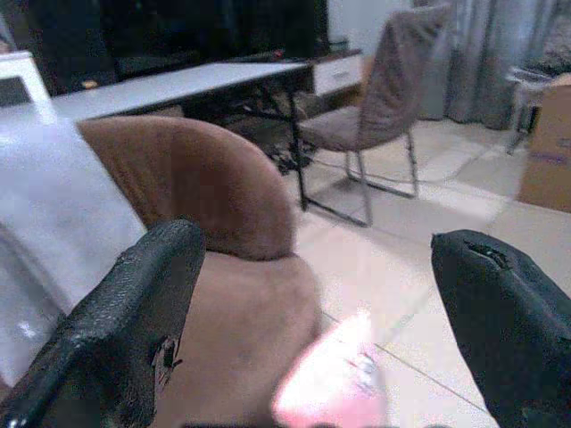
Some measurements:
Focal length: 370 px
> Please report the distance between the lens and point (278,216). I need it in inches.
It's roughly 34.2in from the lens.
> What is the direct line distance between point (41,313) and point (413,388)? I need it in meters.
They're about 0.880m apart.
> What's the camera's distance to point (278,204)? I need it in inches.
It's about 34.0in away.
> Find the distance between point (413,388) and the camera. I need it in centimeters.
It's about 95.7cm away.
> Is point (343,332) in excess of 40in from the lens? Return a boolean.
false
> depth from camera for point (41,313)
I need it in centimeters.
Maybe 66.8cm.
